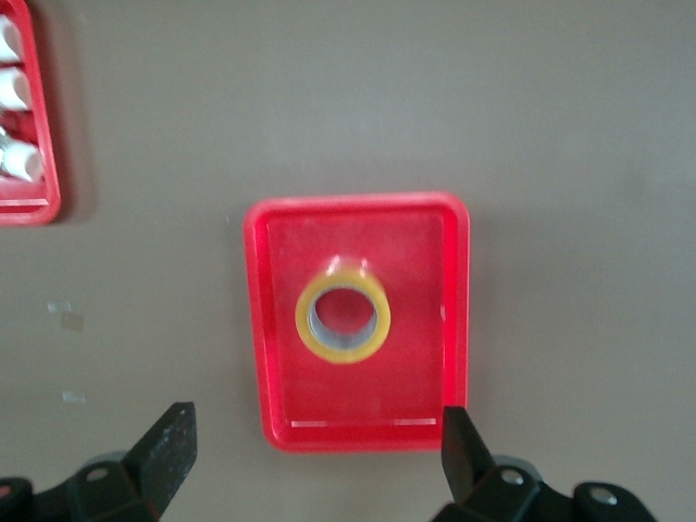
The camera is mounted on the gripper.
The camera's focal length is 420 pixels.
(1) More than 0.2 metres wide: is that true of the tape roll?
Solution: No.
(2) i need the depth for the tape roll
(in m)
Solution: Roughly 0.509 metres.
